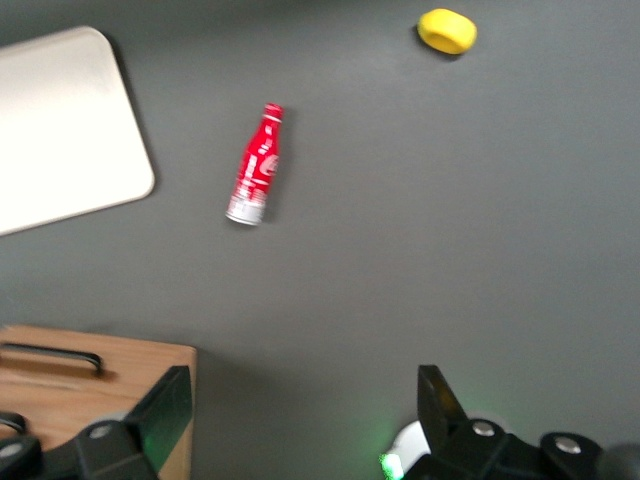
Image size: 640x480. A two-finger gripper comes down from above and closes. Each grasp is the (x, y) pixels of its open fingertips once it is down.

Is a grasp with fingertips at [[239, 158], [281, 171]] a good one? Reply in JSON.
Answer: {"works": true}

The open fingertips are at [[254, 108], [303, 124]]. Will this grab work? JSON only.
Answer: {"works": false, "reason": "off_balance"}

